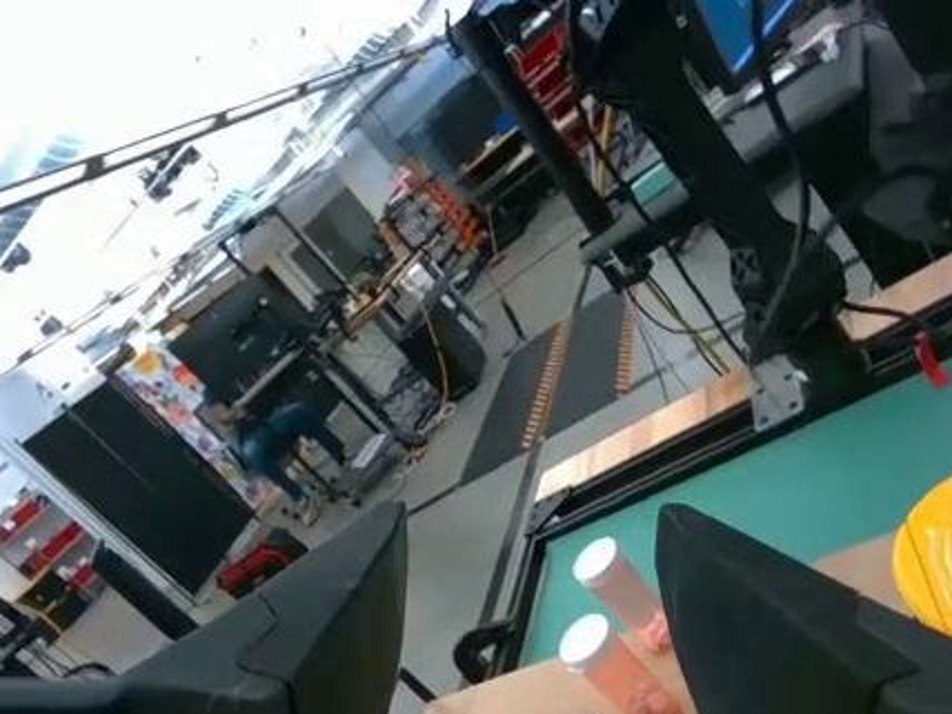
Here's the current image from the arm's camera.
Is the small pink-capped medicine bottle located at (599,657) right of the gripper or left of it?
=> right
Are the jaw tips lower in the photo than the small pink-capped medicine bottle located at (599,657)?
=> no
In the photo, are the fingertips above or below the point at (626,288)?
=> below
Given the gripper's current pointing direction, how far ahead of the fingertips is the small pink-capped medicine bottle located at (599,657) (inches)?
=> 6.3
